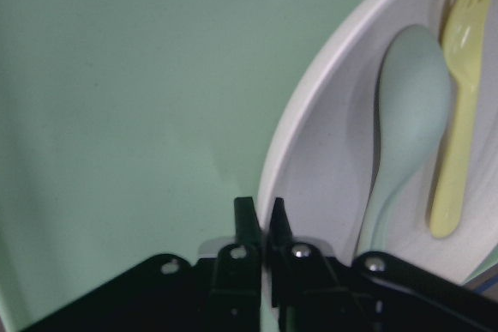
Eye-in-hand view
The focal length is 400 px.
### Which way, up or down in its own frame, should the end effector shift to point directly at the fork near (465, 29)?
up

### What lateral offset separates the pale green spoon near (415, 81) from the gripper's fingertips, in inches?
right: 2.7

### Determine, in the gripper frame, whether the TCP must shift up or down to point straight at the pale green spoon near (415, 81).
up

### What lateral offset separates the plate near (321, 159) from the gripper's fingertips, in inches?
right: 1.1

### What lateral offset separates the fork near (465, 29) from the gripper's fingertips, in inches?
right: 3.6

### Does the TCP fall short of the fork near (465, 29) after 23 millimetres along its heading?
Yes

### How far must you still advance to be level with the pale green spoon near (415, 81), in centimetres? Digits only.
2.7

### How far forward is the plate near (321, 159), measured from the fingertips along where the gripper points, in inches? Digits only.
1.0

